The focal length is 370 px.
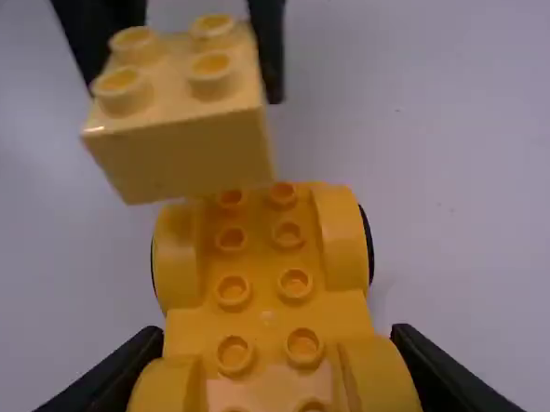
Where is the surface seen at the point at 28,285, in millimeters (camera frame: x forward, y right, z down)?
(129, -88, 28)

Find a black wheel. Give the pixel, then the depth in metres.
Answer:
(369, 249), 0.101 metres

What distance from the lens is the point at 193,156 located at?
6.6 centimetres

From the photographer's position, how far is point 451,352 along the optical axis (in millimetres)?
100

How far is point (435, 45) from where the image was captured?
214 millimetres

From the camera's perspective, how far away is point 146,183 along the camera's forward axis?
69mm

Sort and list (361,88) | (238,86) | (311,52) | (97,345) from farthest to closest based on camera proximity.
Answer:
1. (311,52)
2. (361,88)
3. (97,345)
4. (238,86)

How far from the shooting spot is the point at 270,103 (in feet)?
0.278

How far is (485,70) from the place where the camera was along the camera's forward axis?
0.626 ft

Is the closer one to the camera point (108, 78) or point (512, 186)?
point (108, 78)

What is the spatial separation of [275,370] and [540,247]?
98mm

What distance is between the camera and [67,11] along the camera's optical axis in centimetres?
7.5

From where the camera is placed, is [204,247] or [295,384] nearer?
[295,384]

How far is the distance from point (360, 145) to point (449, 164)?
3.7cm

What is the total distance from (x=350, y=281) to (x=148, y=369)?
5.2 centimetres

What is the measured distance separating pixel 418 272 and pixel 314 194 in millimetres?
46

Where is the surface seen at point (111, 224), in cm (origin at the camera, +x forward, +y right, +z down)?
(14.5, -6.5, 0.7)

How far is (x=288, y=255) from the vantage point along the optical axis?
3.87 inches
